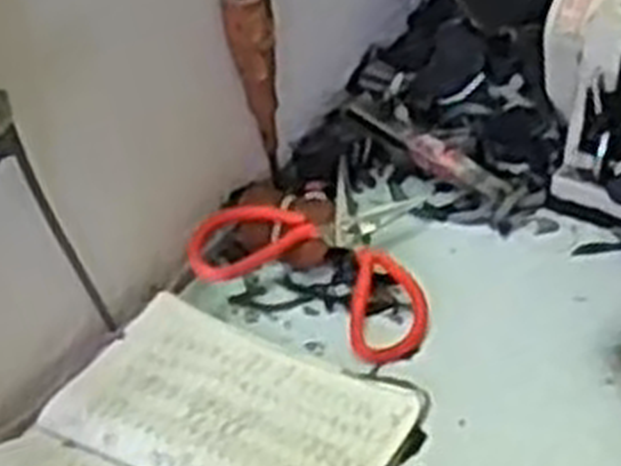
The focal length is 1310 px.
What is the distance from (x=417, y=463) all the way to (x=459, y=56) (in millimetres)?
412

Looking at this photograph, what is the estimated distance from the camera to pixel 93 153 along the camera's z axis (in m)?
0.811

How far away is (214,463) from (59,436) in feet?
0.315

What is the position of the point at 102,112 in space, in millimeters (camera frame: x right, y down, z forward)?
(-126, -73, 805)

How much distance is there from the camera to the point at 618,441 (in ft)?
2.657

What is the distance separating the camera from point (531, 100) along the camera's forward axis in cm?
104.8

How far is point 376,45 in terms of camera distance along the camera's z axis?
43.23 inches

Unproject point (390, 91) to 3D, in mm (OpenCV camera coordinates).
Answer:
(65, -115, 1071)

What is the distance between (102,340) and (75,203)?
10.7 centimetres

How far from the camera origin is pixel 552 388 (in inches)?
33.50

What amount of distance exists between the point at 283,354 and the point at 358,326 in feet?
0.188

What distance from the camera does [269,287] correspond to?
0.926 m

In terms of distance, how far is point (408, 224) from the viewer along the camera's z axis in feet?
3.243

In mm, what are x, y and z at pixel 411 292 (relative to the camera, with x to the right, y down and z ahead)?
(70, 41, 905)

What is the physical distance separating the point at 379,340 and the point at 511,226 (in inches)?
6.70

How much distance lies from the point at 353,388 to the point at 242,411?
7.5 centimetres

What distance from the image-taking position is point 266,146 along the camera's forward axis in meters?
0.967

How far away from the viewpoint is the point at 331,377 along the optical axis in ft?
2.770
